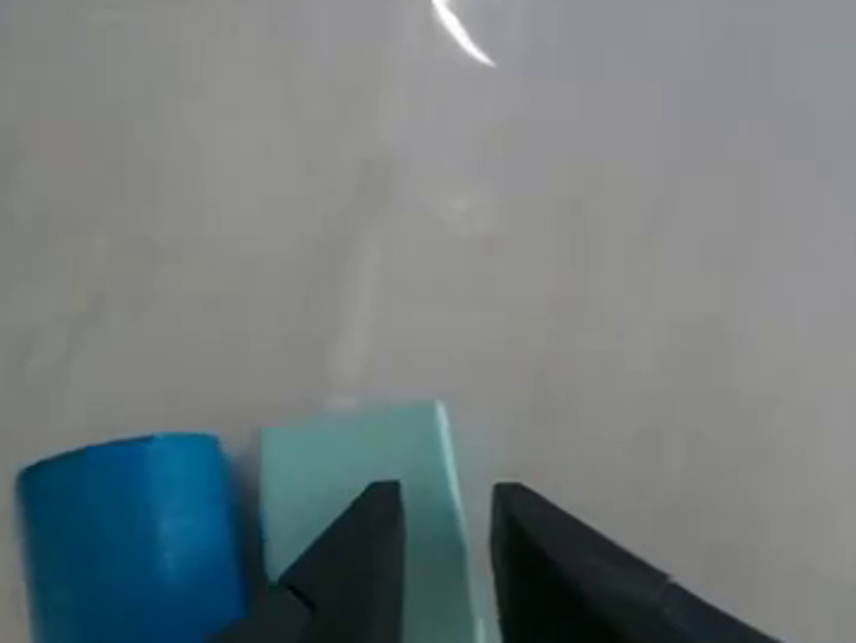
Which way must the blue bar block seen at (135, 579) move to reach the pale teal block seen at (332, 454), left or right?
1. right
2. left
1. right
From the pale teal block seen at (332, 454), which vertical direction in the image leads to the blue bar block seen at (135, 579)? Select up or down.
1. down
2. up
1. down
